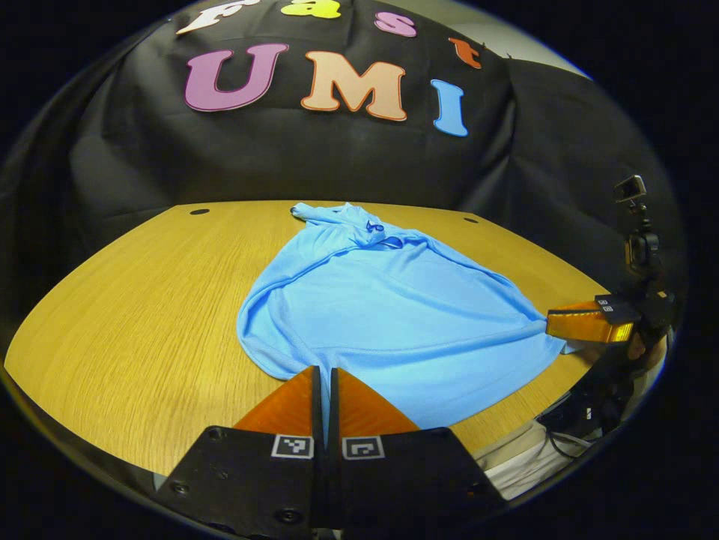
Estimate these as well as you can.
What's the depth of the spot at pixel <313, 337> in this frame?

Roughly 183 mm

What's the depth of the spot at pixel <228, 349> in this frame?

Roughly 155 mm

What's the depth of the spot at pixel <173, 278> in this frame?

Roughly 227 mm

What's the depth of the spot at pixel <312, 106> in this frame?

Roughly 529 mm

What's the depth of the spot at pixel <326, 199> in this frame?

Roughly 695 mm

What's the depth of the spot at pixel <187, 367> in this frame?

Roughly 127 mm

